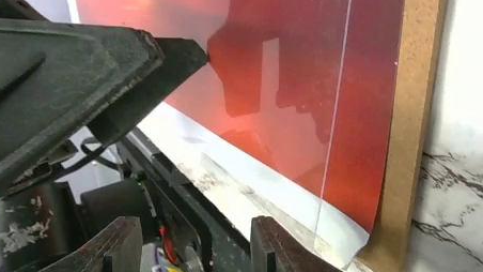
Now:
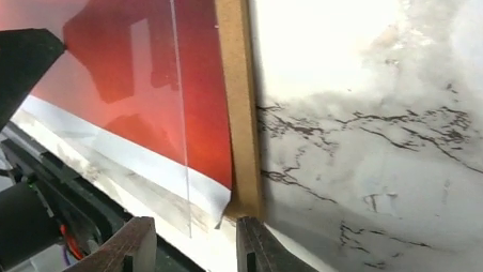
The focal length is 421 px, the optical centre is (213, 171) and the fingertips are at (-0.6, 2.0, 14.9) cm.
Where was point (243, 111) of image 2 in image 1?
[407, 156]
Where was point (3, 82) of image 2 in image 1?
[144, 86]
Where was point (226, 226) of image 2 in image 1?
[354, 268]
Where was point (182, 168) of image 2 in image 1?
[315, 199]
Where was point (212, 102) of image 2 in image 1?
[369, 139]
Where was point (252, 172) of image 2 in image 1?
[403, 221]
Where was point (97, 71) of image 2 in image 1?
[229, 85]
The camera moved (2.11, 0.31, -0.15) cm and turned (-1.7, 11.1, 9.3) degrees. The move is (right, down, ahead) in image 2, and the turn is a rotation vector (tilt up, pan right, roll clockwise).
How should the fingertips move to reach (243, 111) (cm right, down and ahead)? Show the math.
Same point in image 1: (407, 156)
Lens distortion: small
Without the rotation = (407, 156) rotated by (1.7, -11.1, -9.3) degrees = (310, 122)
Disparity in x = 310 - 243 = 67 px
Pixels from centre = 310 - 213 = 97 px
Depth = (focal length · move right - pixels from centre · move ahead) / disparity = (421 · 2.11 - 97 · (-0.15)) / 67 = (888.31 - (-14.55)) / 67 = 902.86 / 67 = 13.5 cm
Right of the camera = (x - centre x) · depth / focal length = (243 - 213) · 13.5 / 421 = 1.0 cm
Down from the camera = (y - centre y) · depth / focal length = (111 - 171) · 13.5 / 421 = -1.9 cm
From the fingertips = (right, down, depth) - fingertips = (1.0, -1.9, 13.5) - (-0.6, 2.0, 14.9) = (1.6, -3.9, -1.4) cm
Would closing now pinch that exact spot? no
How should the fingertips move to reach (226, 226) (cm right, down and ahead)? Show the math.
Same point in image 1: (354, 268)
Lens distortion: small
Without the rotation = (354, 268) rotated by (1.7, -11.1, -9.3) degrees = (279, 234)
Disparity in x = 279 - 226 = 53 px
Pixels from centre = 279 - 213 = 66 px
Depth = (focal length · move right - pixels from centre · move ahead) / disparity = (421 · 2.11 - 66 · (-0.15)) / 53 = (888.31 - (-9.9)) / 53 = 898.21 / 53 = 16.9 cm
Right of the camera = (x - centre x) · depth / focal length = (226 - 213) · 16.9 / 421 = 0.5 cm
Down from the camera = (y - centre y) · depth / focal length = (226 - 171) · 16.9 / 421 = 2.2 cm
From the fingertips = (right, down, depth) - fingertips = (0.5, 2.2, 16.9) - (-0.6, 2.0, 14.9) = (1.1, 0.2, 2.0) cm
Would closing now pinch that exact spot? maybe
